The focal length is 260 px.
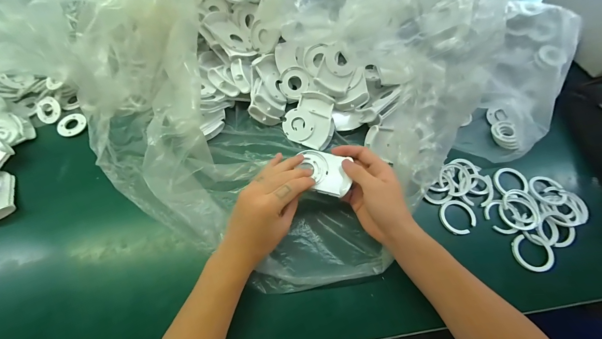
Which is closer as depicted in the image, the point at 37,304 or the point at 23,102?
the point at 37,304

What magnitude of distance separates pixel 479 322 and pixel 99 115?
1.871 feet

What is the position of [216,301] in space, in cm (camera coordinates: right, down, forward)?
(-8.9, 13.8, 27.5)

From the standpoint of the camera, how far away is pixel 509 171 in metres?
0.423

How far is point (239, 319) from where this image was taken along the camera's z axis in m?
0.325

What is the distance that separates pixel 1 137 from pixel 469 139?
0.772 m

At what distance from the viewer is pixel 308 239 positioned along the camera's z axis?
371 millimetres

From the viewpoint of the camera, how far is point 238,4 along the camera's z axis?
0.435 metres

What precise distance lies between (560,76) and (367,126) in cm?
33.7

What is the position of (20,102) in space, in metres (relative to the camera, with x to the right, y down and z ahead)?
(-0.487, -0.117, 0.453)

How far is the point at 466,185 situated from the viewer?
1.338ft

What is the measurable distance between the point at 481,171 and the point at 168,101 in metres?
0.505

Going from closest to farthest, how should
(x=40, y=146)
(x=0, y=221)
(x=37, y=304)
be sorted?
1. (x=37, y=304)
2. (x=0, y=221)
3. (x=40, y=146)

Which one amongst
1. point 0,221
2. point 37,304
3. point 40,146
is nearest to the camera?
point 37,304

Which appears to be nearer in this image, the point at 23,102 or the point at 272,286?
the point at 272,286

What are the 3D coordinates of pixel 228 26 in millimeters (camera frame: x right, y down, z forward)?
(-126, -250, 457)

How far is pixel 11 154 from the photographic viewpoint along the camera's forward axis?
1.315 ft

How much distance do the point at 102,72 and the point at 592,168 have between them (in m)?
0.782

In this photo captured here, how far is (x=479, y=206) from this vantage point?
1.324 ft

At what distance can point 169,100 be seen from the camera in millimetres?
393

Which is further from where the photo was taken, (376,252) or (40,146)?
(40,146)

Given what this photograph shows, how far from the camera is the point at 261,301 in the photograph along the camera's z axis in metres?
0.342

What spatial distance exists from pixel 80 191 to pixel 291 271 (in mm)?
343
